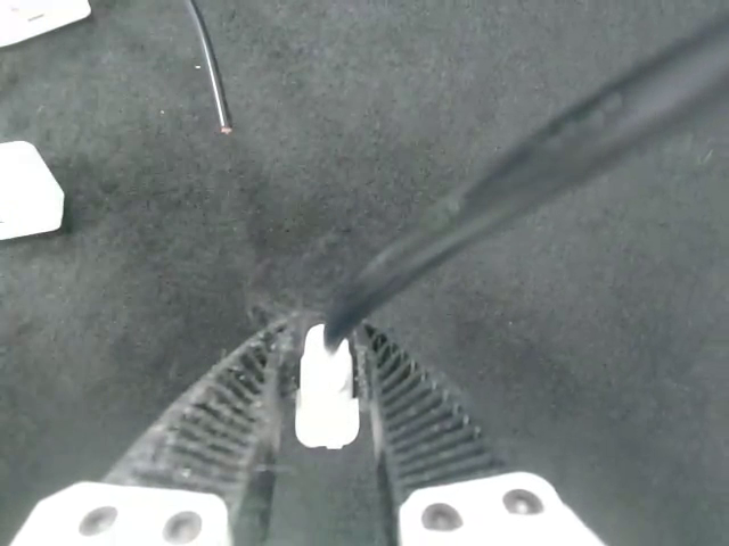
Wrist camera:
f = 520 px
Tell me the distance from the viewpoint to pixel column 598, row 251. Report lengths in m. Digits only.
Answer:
0.229
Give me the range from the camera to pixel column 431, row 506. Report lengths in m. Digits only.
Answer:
0.076
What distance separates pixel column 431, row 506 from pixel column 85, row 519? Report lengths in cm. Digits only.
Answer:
4.9
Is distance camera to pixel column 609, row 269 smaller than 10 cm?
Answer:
No
